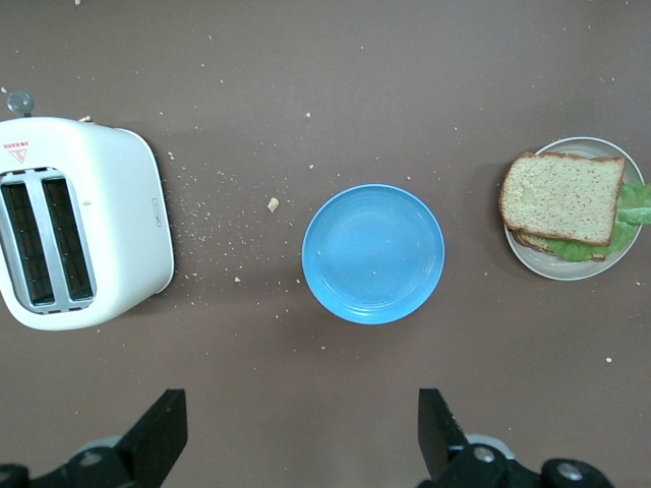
Between the spot at pixel (x=16, y=472) and the spot at pixel (x=334, y=55), which is nearer the lens? The spot at pixel (x=16, y=472)
Checking: how far is the spot at pixel (x=26, y=220) from my camera right now? Give it in cm. 40.8 cm
Report the depth value at the spot at pixel (x=252, y=56). Give it in cm. 52.1 cm
